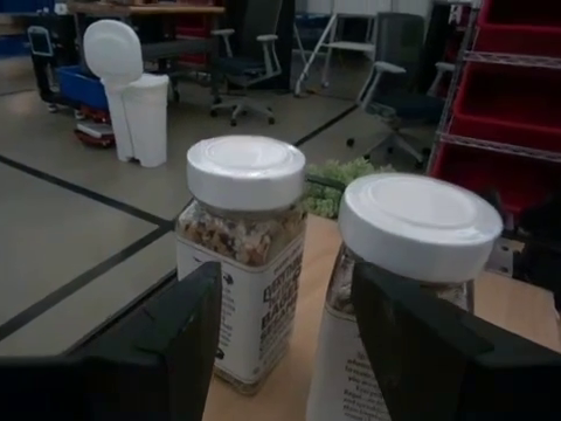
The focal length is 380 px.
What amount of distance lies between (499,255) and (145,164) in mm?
2586

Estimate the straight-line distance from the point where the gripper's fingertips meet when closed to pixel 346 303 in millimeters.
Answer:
23

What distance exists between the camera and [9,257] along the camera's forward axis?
5.528ft

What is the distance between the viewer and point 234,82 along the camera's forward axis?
12.164 feet

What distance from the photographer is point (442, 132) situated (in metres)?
1.709

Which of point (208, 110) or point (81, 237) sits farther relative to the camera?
point (208, 110)

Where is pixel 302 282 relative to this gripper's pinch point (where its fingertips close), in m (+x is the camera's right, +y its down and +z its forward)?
(0.011, 0.025, 0.130)

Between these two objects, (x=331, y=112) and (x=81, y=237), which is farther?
(x=331, y=112)

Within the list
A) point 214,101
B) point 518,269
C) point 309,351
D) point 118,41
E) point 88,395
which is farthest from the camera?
point 214,101

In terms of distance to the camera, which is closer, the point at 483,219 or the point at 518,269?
the point at 483,219

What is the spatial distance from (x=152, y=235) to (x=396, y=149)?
2.011 m

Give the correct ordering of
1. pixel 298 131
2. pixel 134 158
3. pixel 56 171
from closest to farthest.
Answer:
1. pixel 56 171
2. pixel 134 158
3. pixel 298 131

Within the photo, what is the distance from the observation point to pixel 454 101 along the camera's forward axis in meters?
1.674

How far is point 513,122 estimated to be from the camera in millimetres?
1598

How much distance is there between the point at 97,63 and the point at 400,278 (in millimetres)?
2705

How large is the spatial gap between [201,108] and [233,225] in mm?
4141

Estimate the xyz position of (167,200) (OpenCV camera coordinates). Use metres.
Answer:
(-0.692, -0.061, 2.273)

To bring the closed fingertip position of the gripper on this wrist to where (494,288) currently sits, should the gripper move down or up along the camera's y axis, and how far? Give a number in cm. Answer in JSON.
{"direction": "down", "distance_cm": 3.0}

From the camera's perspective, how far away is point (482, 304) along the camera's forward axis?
0.772 ft

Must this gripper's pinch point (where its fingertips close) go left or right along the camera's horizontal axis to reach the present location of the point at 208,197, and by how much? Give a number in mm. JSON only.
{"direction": "left", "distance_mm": 27}

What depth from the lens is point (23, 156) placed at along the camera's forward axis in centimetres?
269.0

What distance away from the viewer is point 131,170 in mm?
2628

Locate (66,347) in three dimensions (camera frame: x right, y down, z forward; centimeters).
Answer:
(-76.9, 49.3, 129.1)

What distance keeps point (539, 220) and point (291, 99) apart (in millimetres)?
3874

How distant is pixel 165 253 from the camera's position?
1.823m

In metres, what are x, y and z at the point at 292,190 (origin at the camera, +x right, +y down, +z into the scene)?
(0.004, -0.007, 0.131)

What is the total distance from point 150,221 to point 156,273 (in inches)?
18.17
